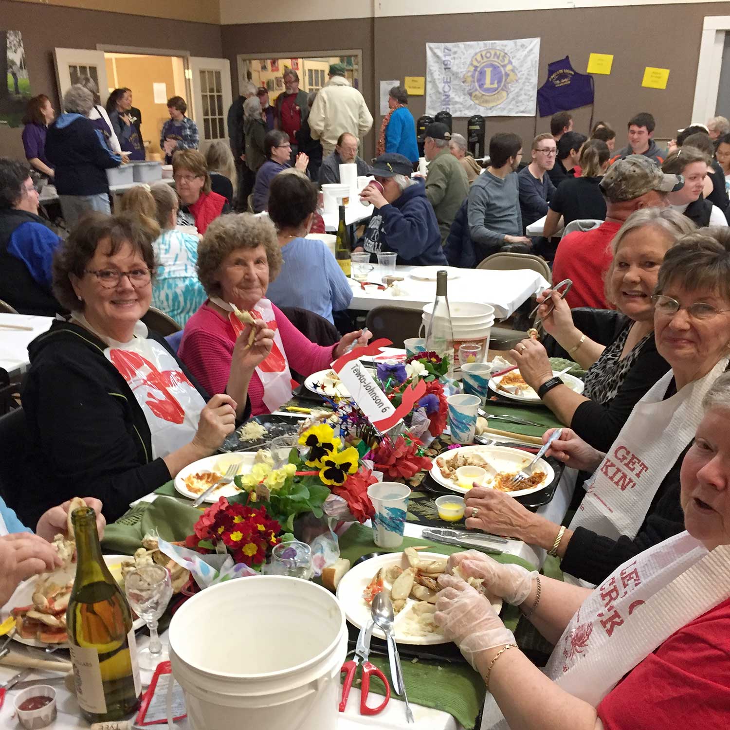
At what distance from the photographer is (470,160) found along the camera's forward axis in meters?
7.41

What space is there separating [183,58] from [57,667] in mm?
11557

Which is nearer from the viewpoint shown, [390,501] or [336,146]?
[390,501]

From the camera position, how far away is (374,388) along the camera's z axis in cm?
153

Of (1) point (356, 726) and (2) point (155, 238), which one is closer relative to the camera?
(1) point (356, 726)

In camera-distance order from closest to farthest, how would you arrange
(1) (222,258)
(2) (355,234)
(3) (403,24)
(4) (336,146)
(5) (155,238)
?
(1) (222,258)
(5) (155,238)
(2) (355,234)
(4) (336,146)
(3) (403,24)

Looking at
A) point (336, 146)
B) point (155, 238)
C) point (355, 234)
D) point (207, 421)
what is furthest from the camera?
point (336, 146)

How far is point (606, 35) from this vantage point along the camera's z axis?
9.59 meters

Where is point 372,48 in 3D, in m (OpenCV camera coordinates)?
(0.11, -5.00, 10.76)

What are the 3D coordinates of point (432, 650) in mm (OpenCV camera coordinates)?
(113, 475, 1131)

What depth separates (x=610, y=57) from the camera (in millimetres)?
9648

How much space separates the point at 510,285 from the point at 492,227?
188 cm

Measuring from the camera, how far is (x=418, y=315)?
3.25 m

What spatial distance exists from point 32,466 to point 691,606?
1606 mm

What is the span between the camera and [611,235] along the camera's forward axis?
3373 millimetres

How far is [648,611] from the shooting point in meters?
1.08

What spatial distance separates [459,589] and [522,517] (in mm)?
365

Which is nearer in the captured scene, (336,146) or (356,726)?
(356,726)

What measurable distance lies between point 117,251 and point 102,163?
5.49 metres

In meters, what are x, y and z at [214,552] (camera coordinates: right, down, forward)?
(-0.28, 0.35, 1.28)

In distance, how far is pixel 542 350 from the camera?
2158 millimetres

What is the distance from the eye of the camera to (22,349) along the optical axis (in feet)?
9.82

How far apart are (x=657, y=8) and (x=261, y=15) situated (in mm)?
6156
